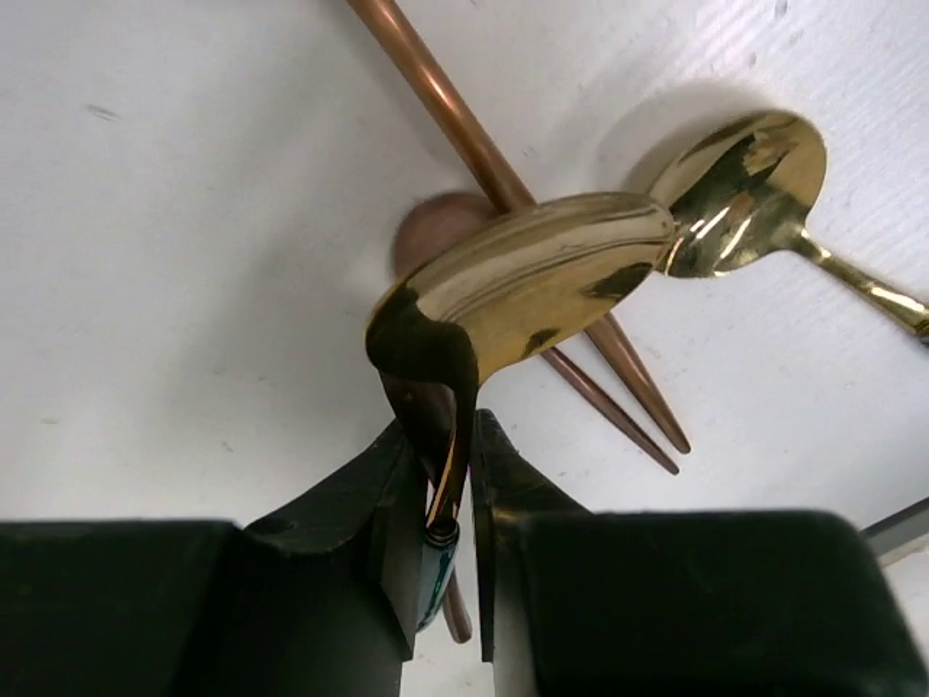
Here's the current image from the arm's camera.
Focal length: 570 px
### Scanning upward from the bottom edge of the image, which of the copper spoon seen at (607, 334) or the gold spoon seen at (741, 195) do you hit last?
The gold spoon

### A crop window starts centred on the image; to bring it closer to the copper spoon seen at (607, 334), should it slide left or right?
Right

